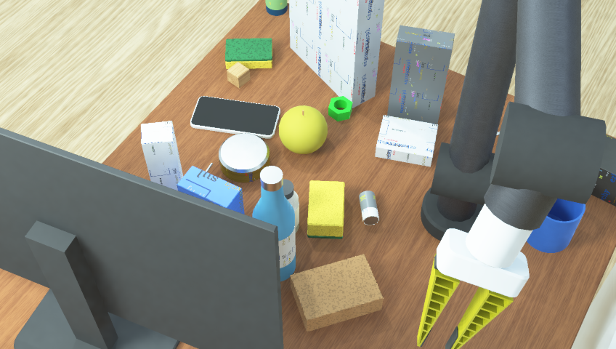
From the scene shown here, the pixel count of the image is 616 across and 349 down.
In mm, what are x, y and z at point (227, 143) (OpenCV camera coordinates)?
(-134, -52, 1351)

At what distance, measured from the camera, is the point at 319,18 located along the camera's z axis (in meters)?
1.384

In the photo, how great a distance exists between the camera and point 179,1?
8.618ft

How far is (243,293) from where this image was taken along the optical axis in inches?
34.99

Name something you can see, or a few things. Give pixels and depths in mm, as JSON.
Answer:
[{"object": "box", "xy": [420, 73], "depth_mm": 1326}]

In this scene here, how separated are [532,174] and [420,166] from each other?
2.102 feet

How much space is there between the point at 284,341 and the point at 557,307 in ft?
1.349

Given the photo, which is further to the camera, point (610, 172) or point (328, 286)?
point (610, 172)

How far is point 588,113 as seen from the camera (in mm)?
2338

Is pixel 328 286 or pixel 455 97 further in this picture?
pixel 455 97

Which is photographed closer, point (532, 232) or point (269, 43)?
point (532, 232)

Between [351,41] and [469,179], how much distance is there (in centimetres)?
31.9

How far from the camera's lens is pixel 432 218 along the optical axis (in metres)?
1.261

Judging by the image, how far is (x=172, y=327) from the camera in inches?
41.44

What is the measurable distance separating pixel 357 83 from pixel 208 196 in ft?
1.317

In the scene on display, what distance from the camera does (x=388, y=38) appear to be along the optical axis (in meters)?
2.527

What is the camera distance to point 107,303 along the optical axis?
108.1cm

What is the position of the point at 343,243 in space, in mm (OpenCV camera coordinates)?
(57, 108, 1274)
